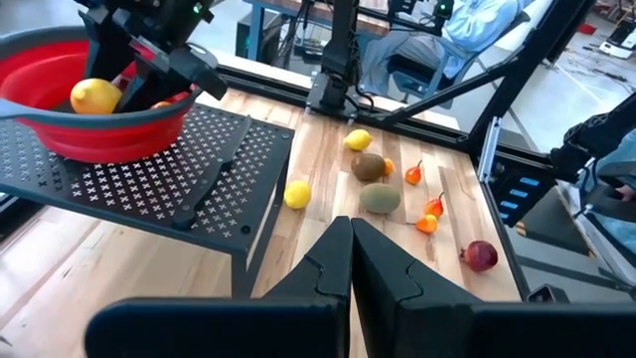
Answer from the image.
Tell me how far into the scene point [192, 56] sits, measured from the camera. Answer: 0.28 metres
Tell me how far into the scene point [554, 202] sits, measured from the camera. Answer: 2.40 metres
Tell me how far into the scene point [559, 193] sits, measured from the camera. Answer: 2.48 metres
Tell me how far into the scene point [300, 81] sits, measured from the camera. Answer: 0.90 metres
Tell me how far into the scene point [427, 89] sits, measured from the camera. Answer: 2.33 metres
